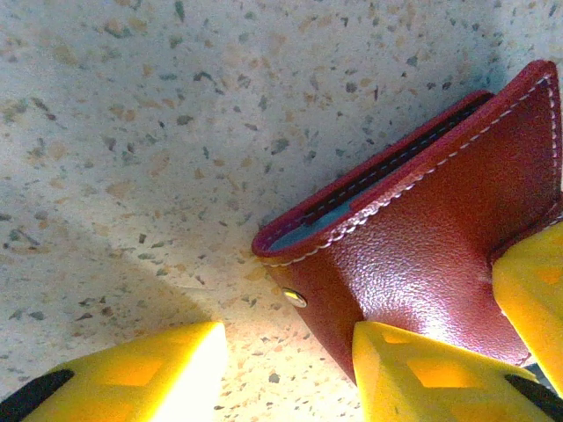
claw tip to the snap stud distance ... 18 mm
